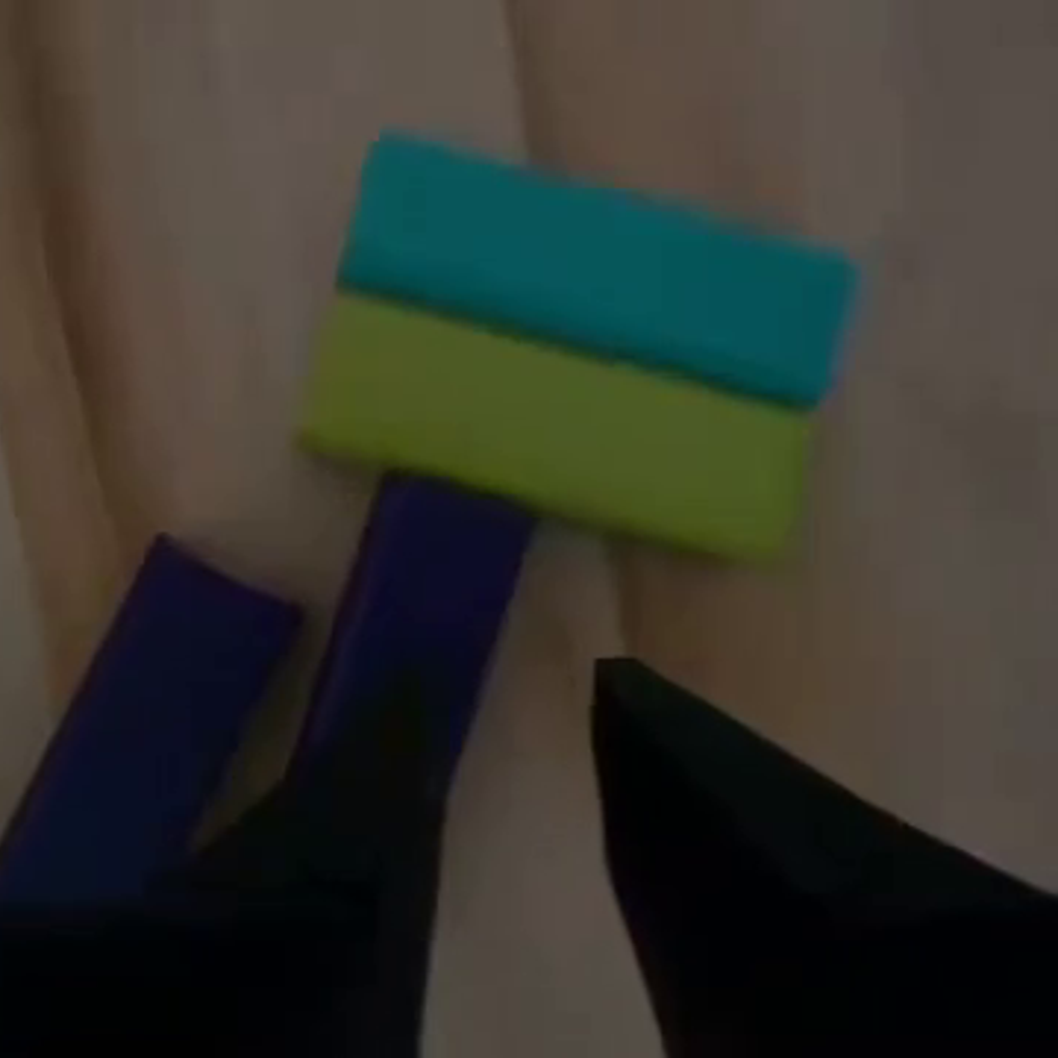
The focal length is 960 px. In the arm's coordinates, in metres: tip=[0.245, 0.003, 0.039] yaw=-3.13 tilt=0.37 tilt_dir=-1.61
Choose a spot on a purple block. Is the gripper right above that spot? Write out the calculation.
Purple block: pixel (424, 601)
Spot straight below the gripper: (497, 669)
Offset right in the picture ≈ -0.011 m
Offset up in the picture ≈ 0.011 m
Picture right, in the arm's axes = (cos(yaw), sin(yaw)) = (cos(-3.13), sin(-3.13)) = (-1.000, -0.012)
Picture up, in the arm's axes = (-sin(yaw), cos(yaw)) = (0.012, -1.000)
Move = offset right * picture right + offset up * picture up = -0.011 * (-1.000, -0.012) + 0.011 * (0.012, -1.000) = (0.011, -0.011) m
Goal = tip + move = (0.245, 0.003) + (0.011, -0.011) = (0.256, -0.008) m
Length of the move = sqrt(0.011^2 + (-0.011)^2) = 0.016 m
Lined up (within 0.02 m)? 0.016 < 0.02, so yes
